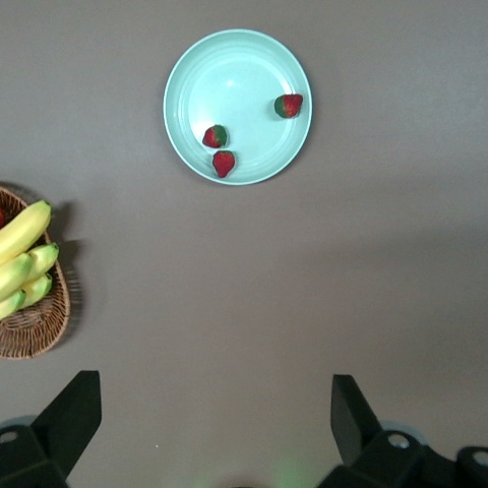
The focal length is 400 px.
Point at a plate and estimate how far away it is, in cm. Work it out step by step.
Location: (238, 82)
Edge pixels: (183, 53), (291, 161)
Apparent size = √((291 − 183)² + (161 − 53)²) = 153 px
Real size ≈ 20.0 cm
Depth = focal length × real size / apparent size = 400 × 20.0 / 153 = 52.3 cm
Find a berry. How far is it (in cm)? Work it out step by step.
Location: (289, 105)
Edge pixels: (275, 106), (301, 106)
Apparent size = 301 − 275 = 26 px
Real size ≈ 3.5 cm
Depth = focal length × real size / apparent size = 400 × 3.5 / 26 = 53.8 cm
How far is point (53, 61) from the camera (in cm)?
54.2
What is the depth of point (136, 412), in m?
0.66
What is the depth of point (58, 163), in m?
0.57
